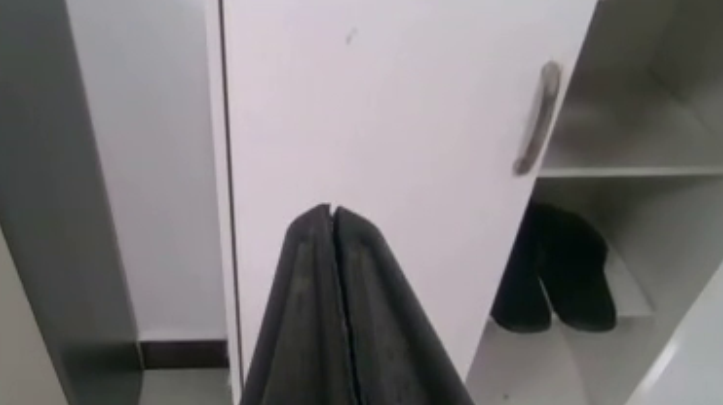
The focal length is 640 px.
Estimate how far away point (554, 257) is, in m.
0.799
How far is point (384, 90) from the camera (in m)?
0.457
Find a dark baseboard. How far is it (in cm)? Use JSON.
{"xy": [168, 353], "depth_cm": 111.5}
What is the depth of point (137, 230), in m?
0.927
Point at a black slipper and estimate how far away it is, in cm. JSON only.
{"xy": [570, 240], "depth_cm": 80.7}
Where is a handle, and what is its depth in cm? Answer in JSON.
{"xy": [548, 80], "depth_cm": 45.2}
